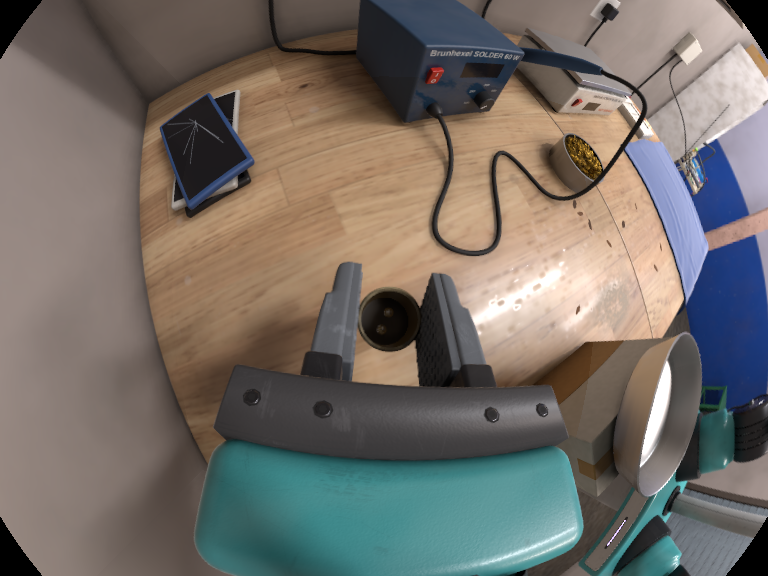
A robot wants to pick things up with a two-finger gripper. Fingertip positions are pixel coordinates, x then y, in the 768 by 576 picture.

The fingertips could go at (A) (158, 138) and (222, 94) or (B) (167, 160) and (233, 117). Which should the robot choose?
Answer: B

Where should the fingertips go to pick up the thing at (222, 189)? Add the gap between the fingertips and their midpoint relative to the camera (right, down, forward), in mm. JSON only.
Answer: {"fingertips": [[170, 178], [244, 126]], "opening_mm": 87, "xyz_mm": [-168, -129, 193]}

